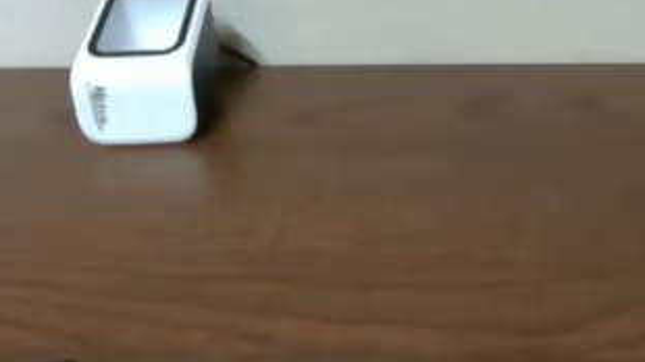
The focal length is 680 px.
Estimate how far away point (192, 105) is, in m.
0.485
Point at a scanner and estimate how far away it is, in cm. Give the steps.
Pixel: (146, 65)
Endpoints: (73, 64), (202, 64)
Size in pixels = 202 - 73 = 129 px
Physical size ~ 9.0 cm
Depth = focal length * physical size / size in pixels = 680 * 9.0 / 129 = 47.4 cm
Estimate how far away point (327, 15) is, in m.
0.600
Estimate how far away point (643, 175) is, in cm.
44.1
